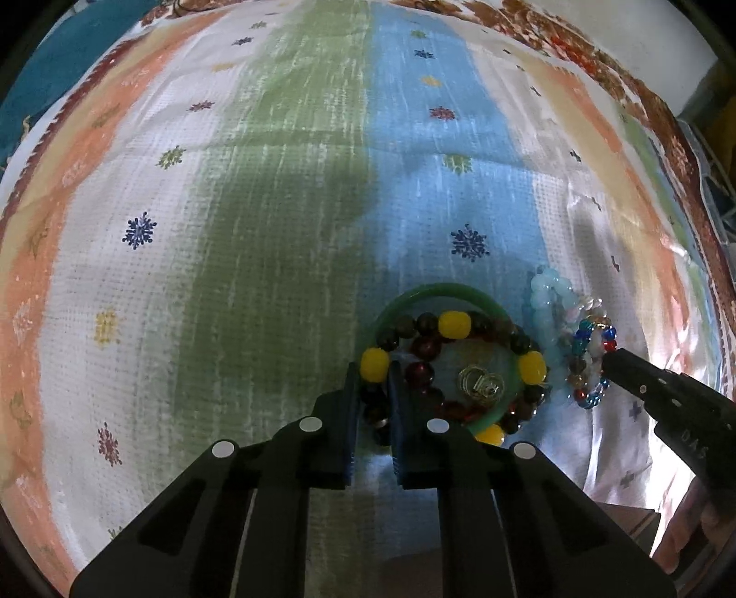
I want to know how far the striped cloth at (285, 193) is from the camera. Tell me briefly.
About 0.138 metres.
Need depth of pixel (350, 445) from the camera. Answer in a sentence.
Pixel (350, 445) sits about 0.075 metres away.
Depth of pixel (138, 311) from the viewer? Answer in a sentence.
That's 0.104 metres.
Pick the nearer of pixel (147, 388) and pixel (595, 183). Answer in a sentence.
That would be pixel (147, 388).
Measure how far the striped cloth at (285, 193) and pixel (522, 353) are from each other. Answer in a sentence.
I get 0.144 metres.
